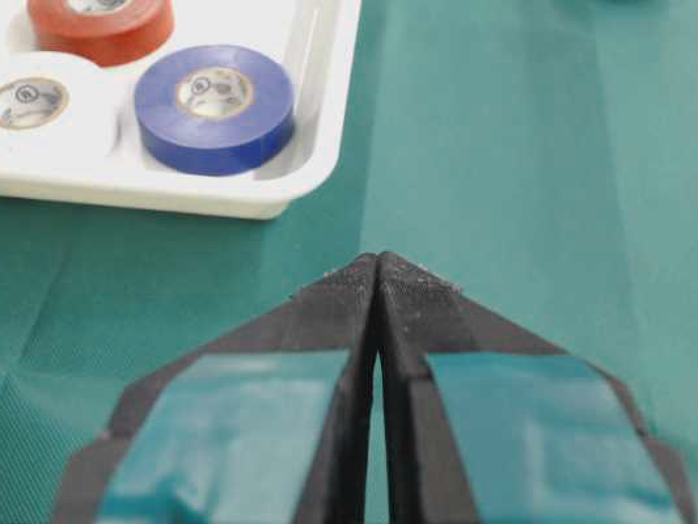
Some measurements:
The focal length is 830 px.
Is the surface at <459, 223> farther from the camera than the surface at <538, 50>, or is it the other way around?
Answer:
the surface at <538, 50>
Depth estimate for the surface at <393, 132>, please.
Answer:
approximately 0.378 m
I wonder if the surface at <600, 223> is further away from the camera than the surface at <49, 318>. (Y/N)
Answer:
Y
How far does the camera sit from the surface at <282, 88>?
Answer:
approximately 0.363 m
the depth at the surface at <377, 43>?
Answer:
approximately 0.425 m
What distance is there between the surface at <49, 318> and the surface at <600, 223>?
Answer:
approximately 0.220 m
